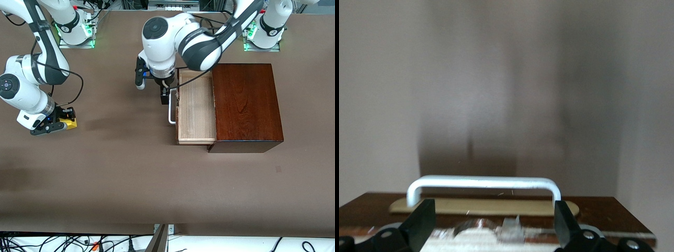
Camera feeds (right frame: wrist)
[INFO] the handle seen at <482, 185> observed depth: 223 millimeters
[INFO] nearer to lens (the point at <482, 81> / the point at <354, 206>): the point at <354, 206>
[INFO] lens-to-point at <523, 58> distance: 330 millimeters
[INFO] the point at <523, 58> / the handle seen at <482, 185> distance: 213 millimeters
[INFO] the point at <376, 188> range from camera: 379 millimeters
